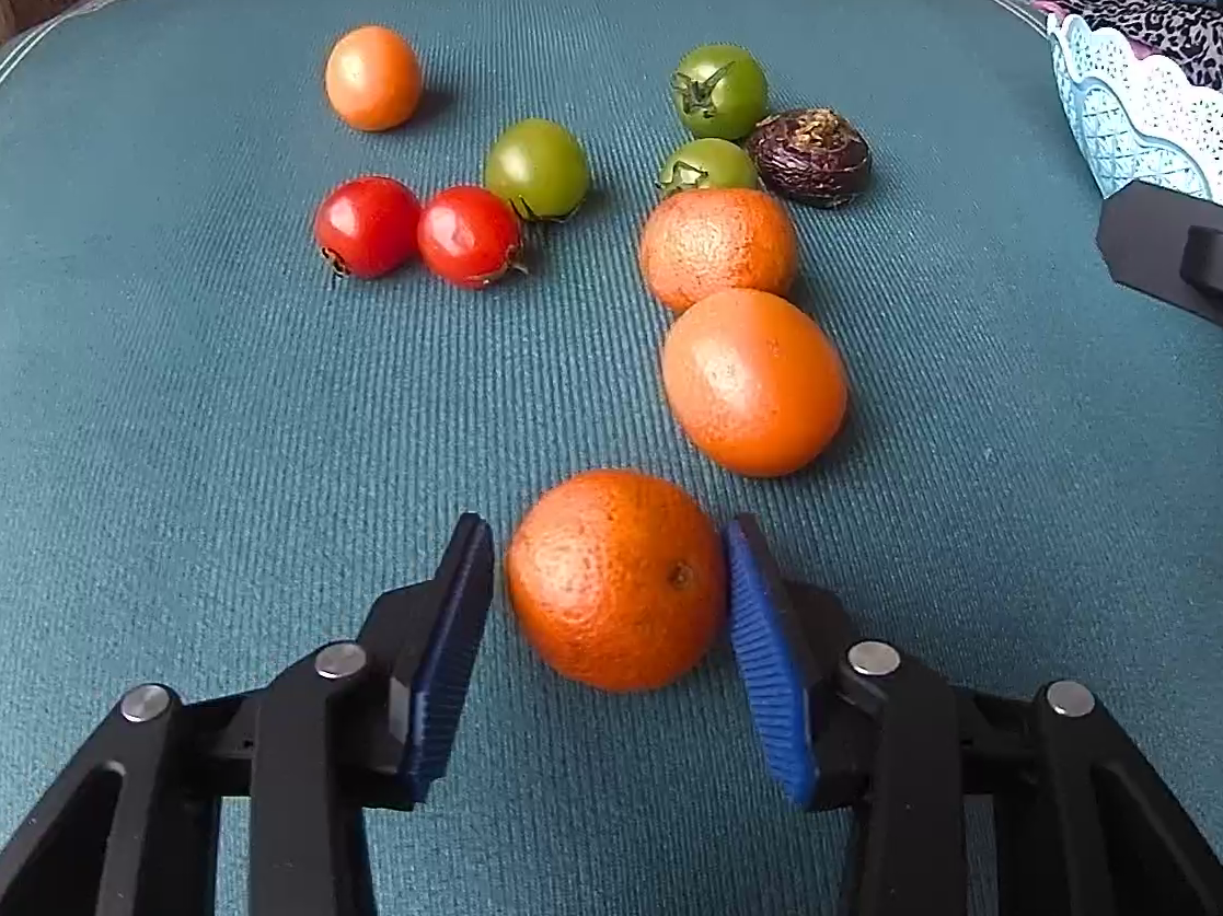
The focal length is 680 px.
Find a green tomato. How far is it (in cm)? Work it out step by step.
Position in the image: (535, 167)
Edge pixels: (498, 135), (581, 205)
Size in the image = √((581 − 498)² + (205 − 135)²) = 109 px
Real size ≈ 3.1 cm
Depth = focal length × real size / size in the image = 680 × 3.1 / 109 = 19.3 cm
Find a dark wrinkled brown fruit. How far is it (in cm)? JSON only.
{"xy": [809, 157], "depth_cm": 19.8}
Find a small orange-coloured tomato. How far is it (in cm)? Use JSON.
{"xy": [371, 78], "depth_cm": 20.7}
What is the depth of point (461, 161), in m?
0.21
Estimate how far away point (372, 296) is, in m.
0.17
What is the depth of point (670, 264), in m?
0.16
